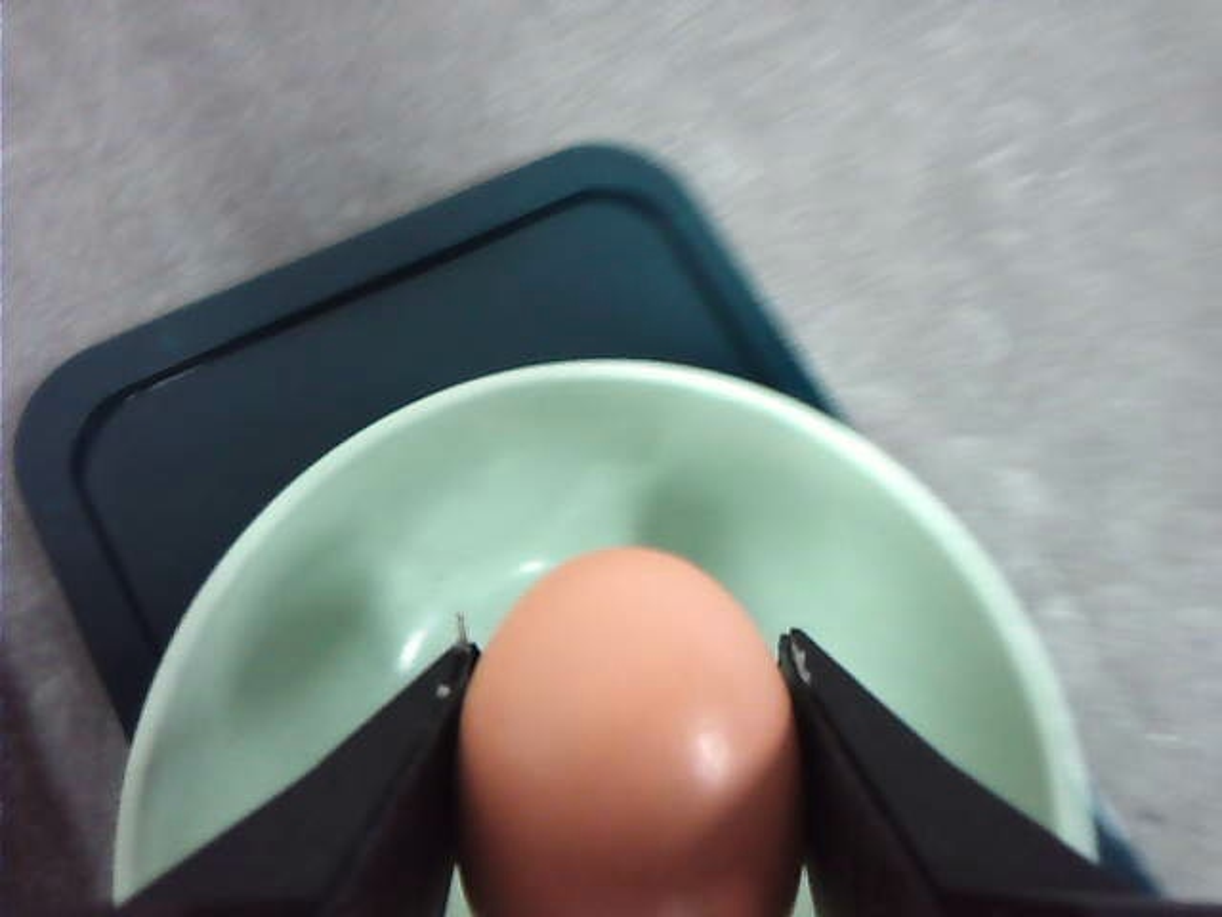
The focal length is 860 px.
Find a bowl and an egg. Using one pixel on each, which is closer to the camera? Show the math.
Bowl: pixel (417, 526), depth: about 15.3 cm
Egg: pixel (631, 740), depth: about 9.2 cm
Compare the depths: 9.2 < 15.3
Answer: egg
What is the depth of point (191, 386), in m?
0.192
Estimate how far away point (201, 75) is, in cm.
22.0
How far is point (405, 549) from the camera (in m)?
0.155
